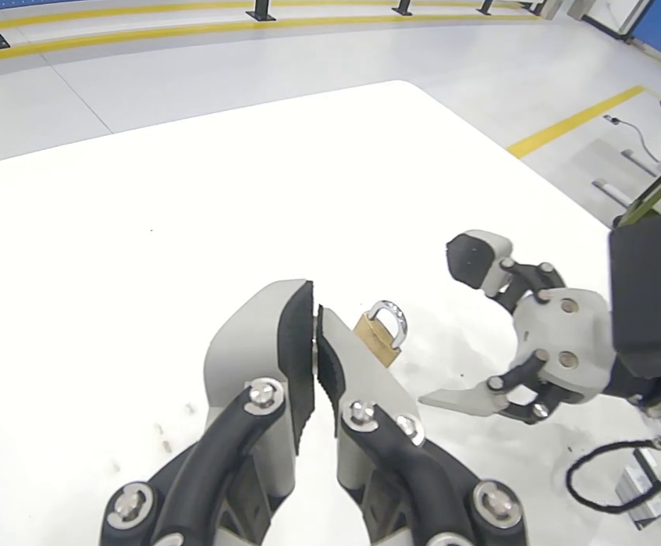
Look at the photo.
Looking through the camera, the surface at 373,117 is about 0.59 meters away.
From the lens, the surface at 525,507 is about 0.27 meters away.
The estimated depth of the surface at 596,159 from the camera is 2.46 meters.
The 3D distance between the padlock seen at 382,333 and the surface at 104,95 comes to 1.66 meters.
